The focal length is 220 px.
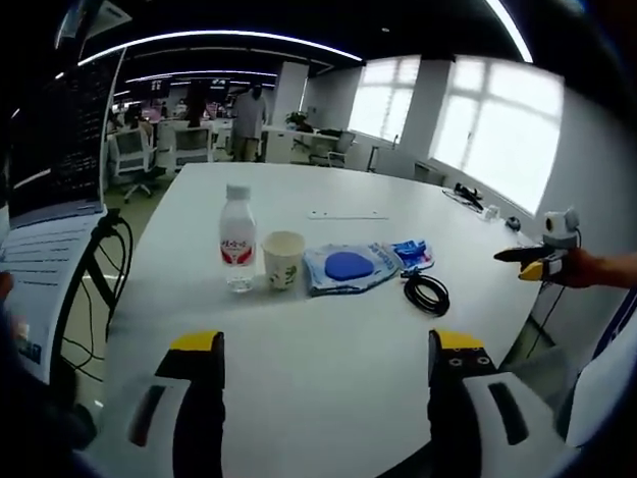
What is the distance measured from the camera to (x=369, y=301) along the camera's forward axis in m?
0.368

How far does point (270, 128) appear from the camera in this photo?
2.820 meters

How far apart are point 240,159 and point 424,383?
9.799 feet

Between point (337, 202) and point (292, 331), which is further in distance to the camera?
point (337, 202)

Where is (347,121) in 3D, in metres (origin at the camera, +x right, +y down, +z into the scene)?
(0.624, -2.644, 4.332)

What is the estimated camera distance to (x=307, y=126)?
3354mm

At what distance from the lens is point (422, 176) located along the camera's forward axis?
89.01 inches

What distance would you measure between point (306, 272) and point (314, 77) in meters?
7.177

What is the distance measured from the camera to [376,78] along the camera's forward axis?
3345 mm

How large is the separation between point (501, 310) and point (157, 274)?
783 millimetres

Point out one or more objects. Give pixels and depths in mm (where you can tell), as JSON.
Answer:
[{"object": "blue pouch", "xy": [349, 267], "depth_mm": 421}, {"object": "white table", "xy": [330, 374], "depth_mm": 239}, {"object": "laptop", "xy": [57, 140]}, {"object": "clear water bottle", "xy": [236, 237]}, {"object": "small blue packet", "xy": [413, 252], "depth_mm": 504}, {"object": "paper cup", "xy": [283, 260], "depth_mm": 308}]

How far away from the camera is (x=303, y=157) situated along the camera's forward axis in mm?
3561

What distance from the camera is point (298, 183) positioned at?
2.709 feet

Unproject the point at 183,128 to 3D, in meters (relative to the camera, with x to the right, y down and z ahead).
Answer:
(-1.334, -1.077, 1.617)

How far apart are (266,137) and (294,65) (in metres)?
3.461

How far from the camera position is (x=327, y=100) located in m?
4.891

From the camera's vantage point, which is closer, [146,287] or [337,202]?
[146,287]

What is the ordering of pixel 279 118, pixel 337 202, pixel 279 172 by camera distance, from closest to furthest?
1. pixel 337 202
2. pixel 279 172
3. pixel 279 118
